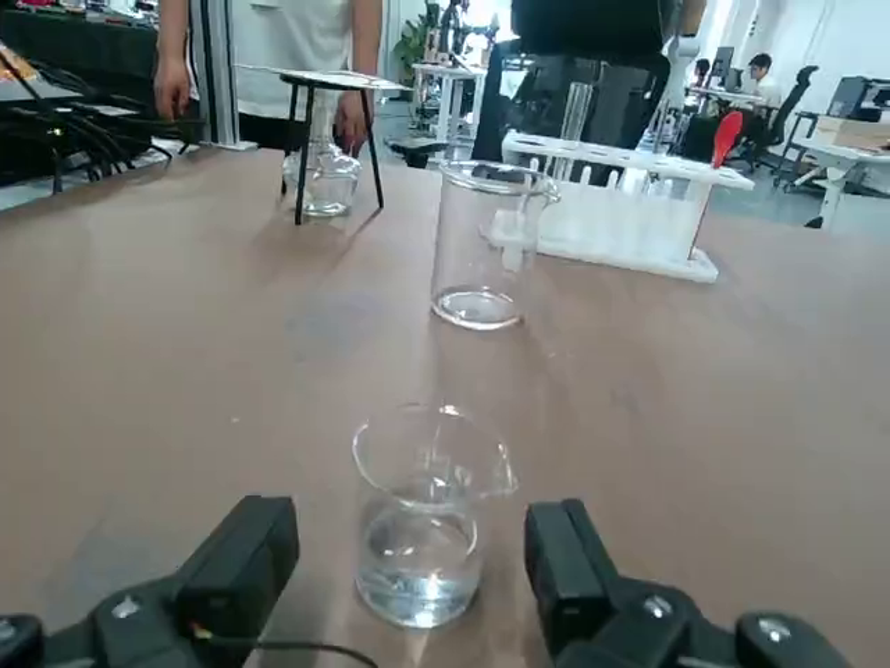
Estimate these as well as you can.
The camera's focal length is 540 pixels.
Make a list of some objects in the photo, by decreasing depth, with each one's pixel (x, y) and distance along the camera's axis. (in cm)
- black office chair: [754, 152], 535.9 cm
- white desk: [736, 98], 510.3 cm
- green potted plant: [409, 50], 505.6 cm
- white desk: [452, 78], 428.8 cm
- white desk: [842, 212], 217.5 cm
- cardboard box: [861, 135], 216.0 cm
- glass flask: [333, 174], 53.1 cm
- white test tube rack: [650, 219], 51.5 cm
- black metal tripod stand: [312, 84], 45.2 cm
- glass beaker: [488, 215], 33.2 cm

